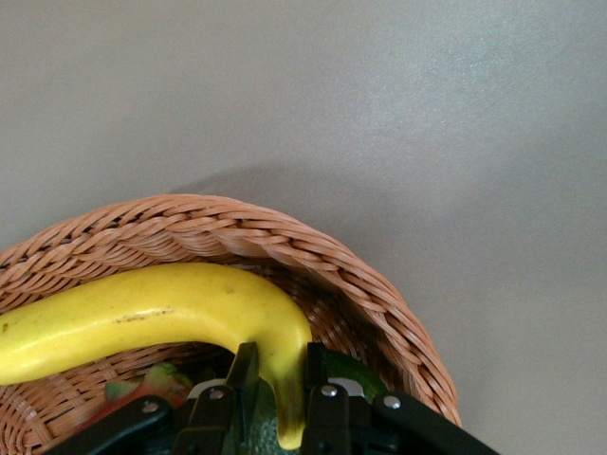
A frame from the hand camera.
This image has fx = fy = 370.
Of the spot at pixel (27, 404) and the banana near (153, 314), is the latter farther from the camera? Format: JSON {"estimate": false}
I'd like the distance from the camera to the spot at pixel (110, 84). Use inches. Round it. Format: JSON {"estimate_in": 9}
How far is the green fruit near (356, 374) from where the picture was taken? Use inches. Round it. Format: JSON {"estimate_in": 6}
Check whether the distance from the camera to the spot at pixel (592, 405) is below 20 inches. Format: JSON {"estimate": true}
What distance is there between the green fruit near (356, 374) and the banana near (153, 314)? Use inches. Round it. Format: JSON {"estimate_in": 4}
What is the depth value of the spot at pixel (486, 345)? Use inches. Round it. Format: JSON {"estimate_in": 9}
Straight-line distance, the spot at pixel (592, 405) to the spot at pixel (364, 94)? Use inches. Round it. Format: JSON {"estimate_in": 9}
